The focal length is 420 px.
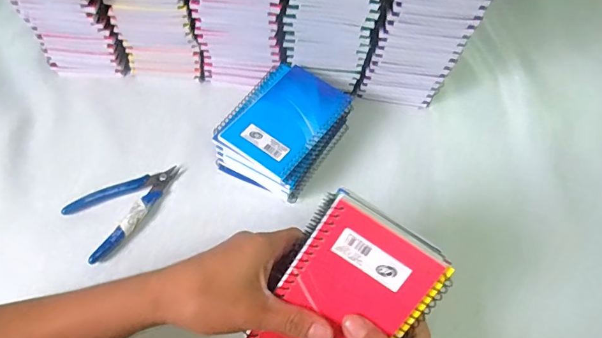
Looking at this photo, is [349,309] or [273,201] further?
[273,201]

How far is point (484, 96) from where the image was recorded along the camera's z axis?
545mm

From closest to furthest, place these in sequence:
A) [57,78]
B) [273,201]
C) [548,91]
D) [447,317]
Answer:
[447,317] → [273,201] → [57,78] → [548,91]

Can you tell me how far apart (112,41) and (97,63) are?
5.3 centimetres

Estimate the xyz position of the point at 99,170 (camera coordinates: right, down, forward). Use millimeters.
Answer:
(-218, 2, 447)

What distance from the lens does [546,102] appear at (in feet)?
1.820

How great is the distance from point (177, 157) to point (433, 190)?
0.288m

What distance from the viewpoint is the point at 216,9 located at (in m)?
0.429

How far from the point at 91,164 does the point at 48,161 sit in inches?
1.80

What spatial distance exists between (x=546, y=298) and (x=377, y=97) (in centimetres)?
28.2

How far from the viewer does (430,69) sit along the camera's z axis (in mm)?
486

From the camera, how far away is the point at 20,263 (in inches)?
15.37

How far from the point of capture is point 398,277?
280mm

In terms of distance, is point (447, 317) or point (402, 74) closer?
point (447, 317)

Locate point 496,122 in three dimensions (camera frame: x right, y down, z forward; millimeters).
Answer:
(236, -56, 525)

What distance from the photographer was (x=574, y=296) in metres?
0.433

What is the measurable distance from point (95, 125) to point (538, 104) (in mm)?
545

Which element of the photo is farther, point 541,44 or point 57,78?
point 541,44

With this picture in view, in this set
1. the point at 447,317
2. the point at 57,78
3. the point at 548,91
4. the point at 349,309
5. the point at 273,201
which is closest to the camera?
the point at 349,309

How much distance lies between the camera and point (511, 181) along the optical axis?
1.590 feet

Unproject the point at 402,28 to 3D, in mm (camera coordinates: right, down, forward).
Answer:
(104, -145, 441)

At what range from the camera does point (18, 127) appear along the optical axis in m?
0.464

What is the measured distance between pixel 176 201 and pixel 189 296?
0.184 m
